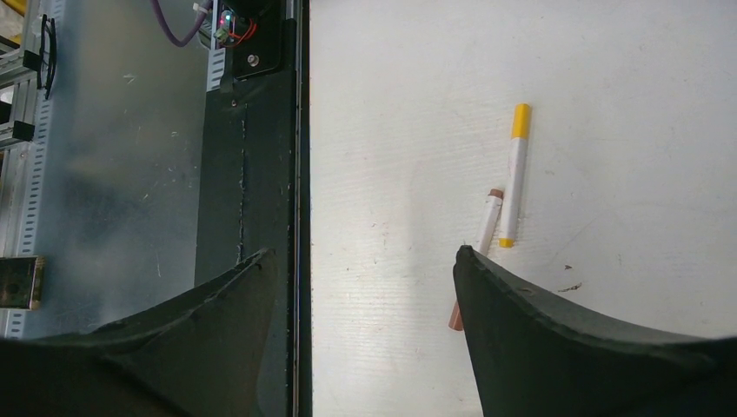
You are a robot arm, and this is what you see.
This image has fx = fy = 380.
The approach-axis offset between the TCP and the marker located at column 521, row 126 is 174 mm.
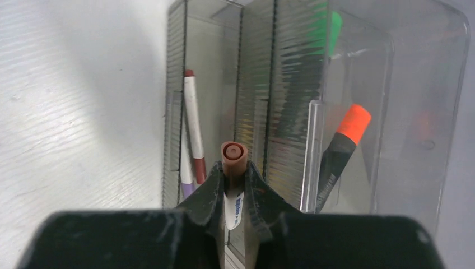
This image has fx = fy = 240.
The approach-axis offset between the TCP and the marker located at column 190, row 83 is 119 mm.
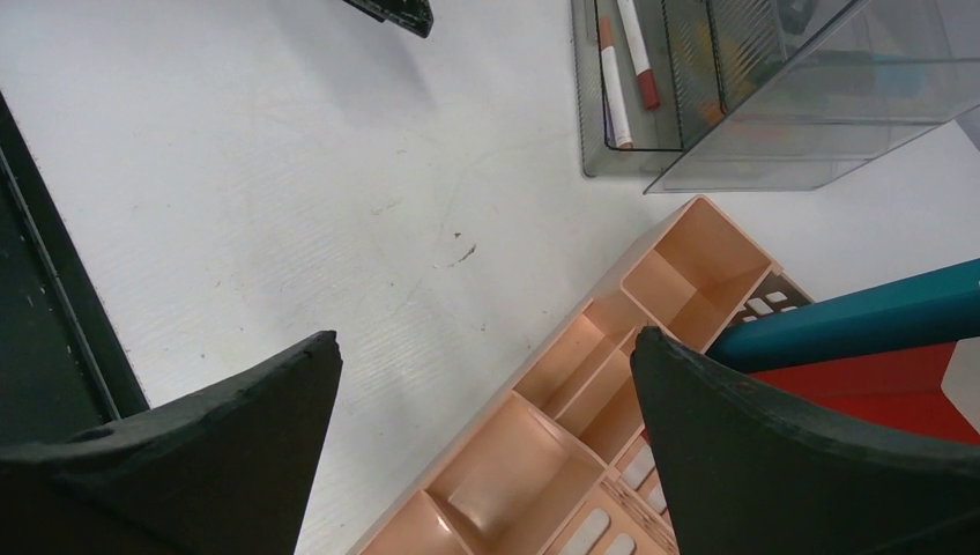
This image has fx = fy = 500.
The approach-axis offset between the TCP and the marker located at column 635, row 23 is 367 mm.
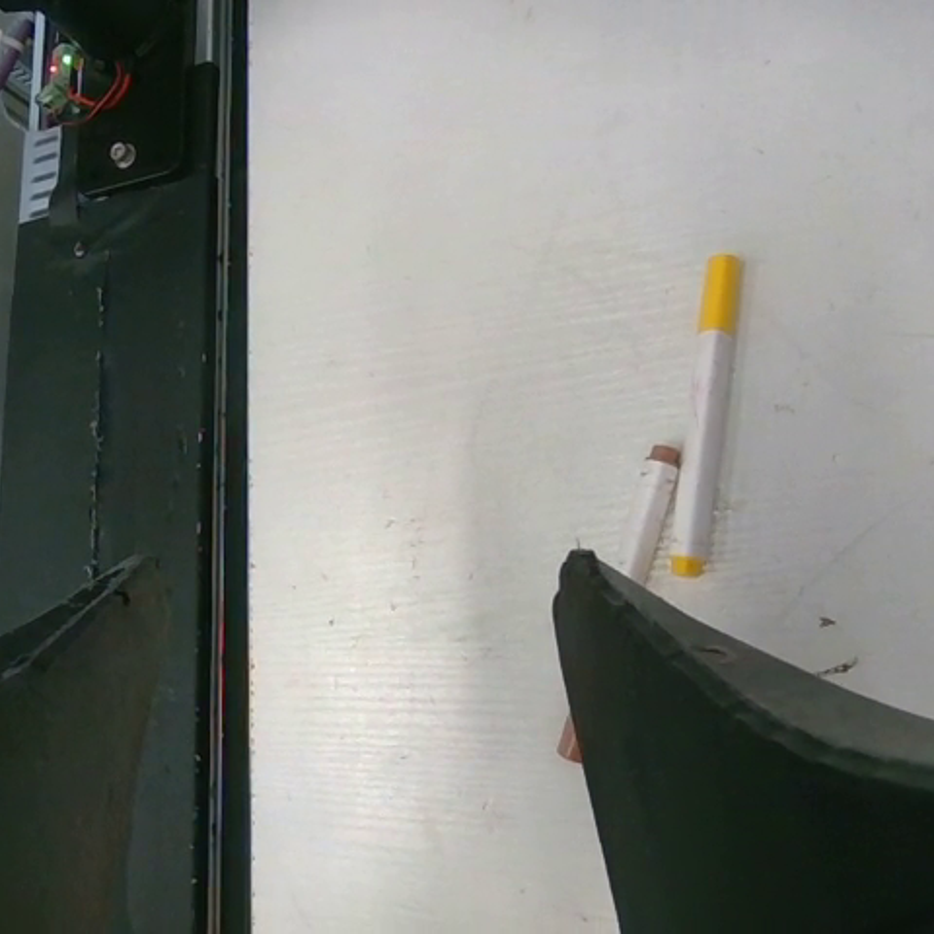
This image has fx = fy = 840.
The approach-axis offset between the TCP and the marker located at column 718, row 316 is 165 mm.
